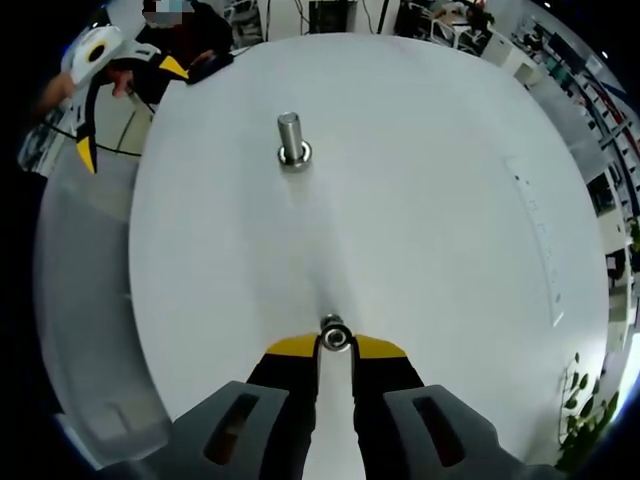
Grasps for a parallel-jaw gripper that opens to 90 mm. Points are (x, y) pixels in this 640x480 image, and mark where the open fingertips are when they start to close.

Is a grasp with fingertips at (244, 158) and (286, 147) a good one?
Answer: No

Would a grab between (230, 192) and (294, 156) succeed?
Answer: No

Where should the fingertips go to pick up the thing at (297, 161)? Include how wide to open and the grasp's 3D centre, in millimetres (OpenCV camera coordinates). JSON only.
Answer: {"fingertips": [[271, 147], [314, 138]], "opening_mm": 41, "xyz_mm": [-32, -96, 179]}

